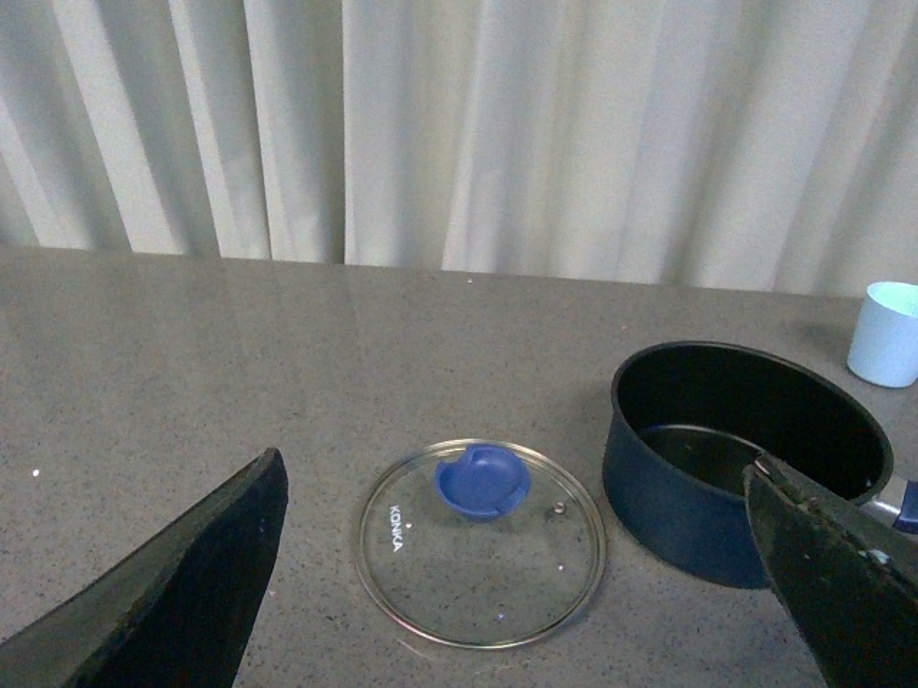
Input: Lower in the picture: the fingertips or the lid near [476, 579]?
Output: The lid near [476, 579] is lower in the picture.
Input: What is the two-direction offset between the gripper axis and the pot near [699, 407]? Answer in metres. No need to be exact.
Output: It's 0.19 m to the right and 0.20 m down.
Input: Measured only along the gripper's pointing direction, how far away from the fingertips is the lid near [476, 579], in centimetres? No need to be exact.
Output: About 16 cm, forward only.
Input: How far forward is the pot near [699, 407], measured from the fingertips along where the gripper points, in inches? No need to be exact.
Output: 12 in along the approach axis.
